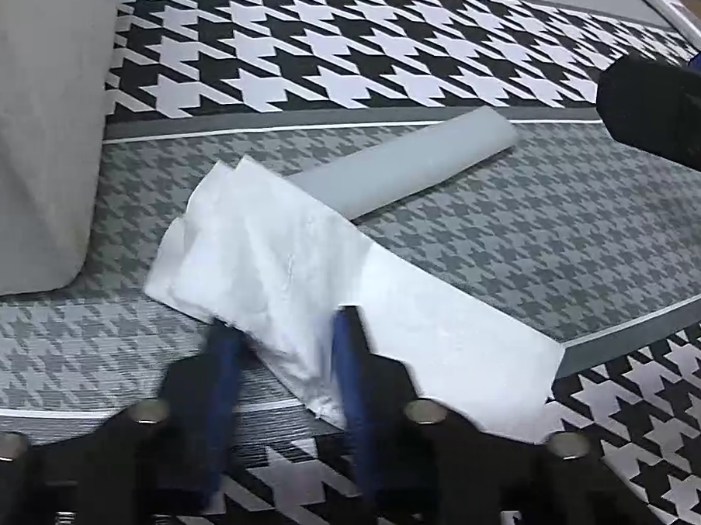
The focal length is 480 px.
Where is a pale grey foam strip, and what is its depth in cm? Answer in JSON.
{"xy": [430, 161], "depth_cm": 16.6}
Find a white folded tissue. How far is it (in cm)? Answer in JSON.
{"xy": [282, 246], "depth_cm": 12.6}
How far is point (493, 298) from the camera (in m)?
0.141
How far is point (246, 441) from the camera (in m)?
0.110
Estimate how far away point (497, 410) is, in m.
0.116
